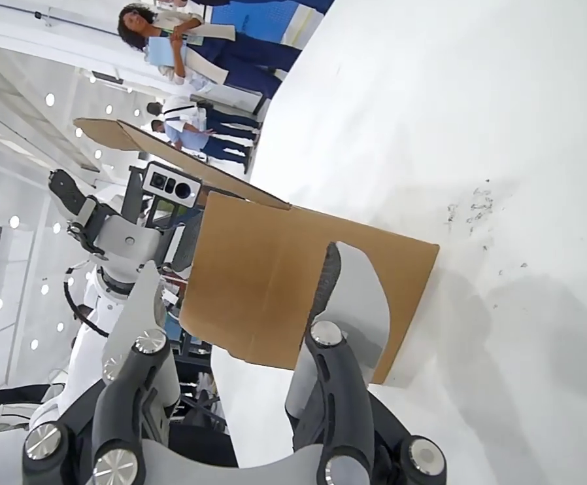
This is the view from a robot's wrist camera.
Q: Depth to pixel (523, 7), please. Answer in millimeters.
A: approx. 151 mm
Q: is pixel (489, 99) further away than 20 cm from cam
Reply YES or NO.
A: NO
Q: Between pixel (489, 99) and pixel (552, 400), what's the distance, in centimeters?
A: approx. 12.8 cm
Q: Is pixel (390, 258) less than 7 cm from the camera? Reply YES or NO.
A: NO
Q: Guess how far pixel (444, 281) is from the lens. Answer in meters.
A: approx. 0.160 m
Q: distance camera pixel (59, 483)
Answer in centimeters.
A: approx. 5.2 cm
